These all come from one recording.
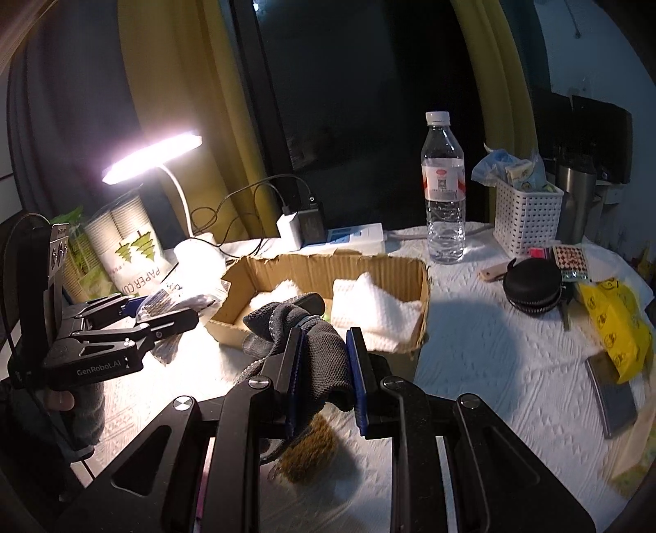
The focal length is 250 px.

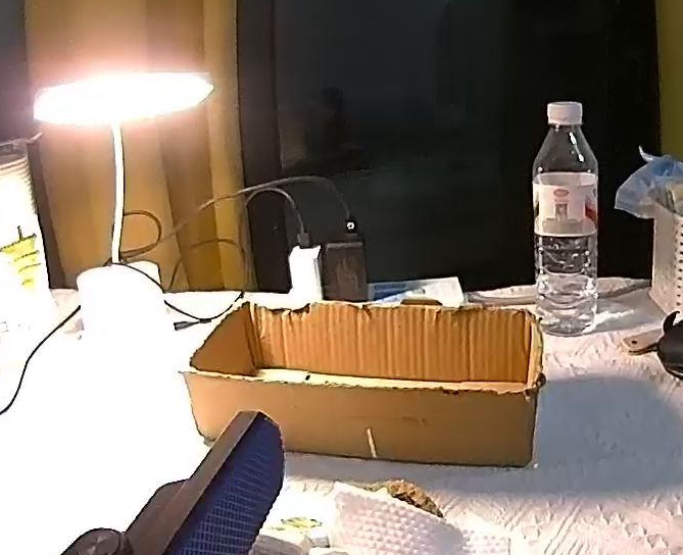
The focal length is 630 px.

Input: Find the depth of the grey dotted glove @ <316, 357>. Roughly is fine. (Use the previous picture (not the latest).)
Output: 103 mm
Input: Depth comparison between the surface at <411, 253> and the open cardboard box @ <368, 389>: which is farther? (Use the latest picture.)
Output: the surface at <411, 253>
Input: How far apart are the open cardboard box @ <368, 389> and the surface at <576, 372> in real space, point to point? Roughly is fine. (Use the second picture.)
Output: 216 mm
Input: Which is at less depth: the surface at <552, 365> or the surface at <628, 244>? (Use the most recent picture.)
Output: the surface at <552, 365>
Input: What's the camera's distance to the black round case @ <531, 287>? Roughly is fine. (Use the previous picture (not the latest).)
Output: 222 mm
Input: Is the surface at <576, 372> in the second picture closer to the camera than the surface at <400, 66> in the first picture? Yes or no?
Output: yes
